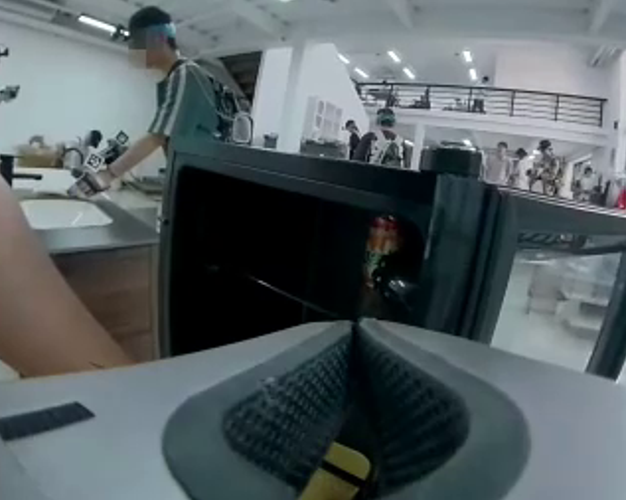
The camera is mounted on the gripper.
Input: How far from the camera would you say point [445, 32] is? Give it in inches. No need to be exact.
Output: about 98 inches
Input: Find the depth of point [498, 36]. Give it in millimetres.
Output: about 2245 millimetres
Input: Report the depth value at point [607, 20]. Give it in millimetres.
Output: about 1572 millimetres
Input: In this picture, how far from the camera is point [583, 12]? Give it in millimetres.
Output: about 1638 millimetres
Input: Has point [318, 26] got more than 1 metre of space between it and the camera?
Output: yes
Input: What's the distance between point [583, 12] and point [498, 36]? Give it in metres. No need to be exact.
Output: about 0.99 metres
